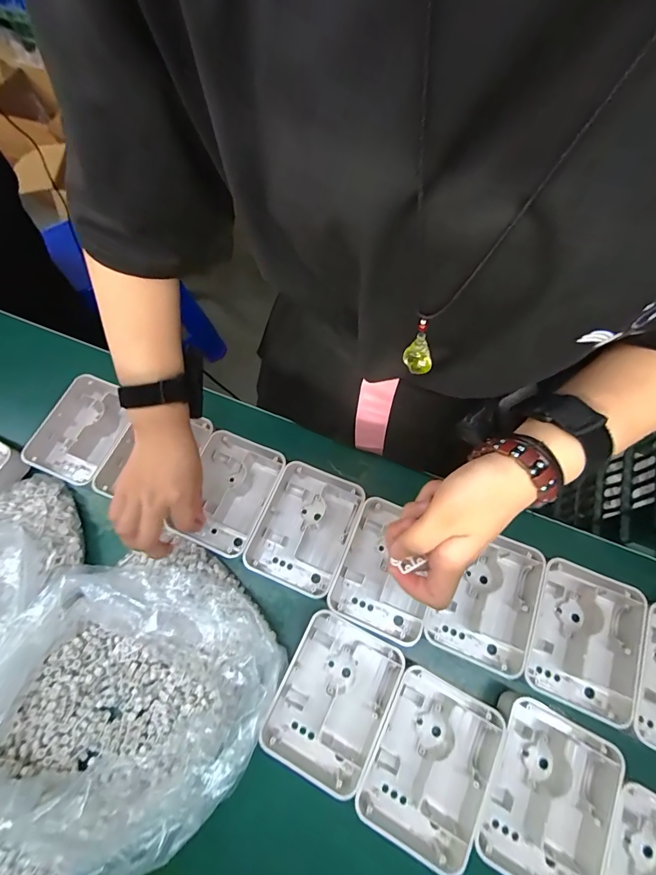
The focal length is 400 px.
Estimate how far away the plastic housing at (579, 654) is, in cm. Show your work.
Opposite edges: (602, 576), (576, 709)
True size ≈ 13.6 cm
Apparent size = √((602 - 576)² + (709 - 576)²) = 136 px
Distance = focal length · true size / apparent size = 400 · 13.6 / 136 = 40.0 cm
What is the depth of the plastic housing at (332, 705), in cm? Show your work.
Opposite edges: (364, 631), (302, 776)
True size ≈ 15.1 cm
Apparent size = √((364 - 302)² + (776 - 631)²) = 158 px
Distance = focal length · true size / apparent size = 400 · 15.1 / 158 = 38.2 cm
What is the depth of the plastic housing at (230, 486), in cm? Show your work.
Opposite edges: (252, 441), (201, 546)
True size ≈ 13.6 cm
Apparent size = √((252 - 201)² + (546 - 441)²) = 117 px
Distance = focal length · true size / apparent size = 400 · 13.6 / 117 = 46.5 cm
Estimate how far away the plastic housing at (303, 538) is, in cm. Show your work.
Opposite edges: (327, 473), (280, 584)
True size ≈ 13.6 cm
Apparent size = √((327 - 280)² + (584 - 473)²) = 121 px
Distance = focal length · true size / apparent size = 400 · 13.6 / 121 = 45.0 cm
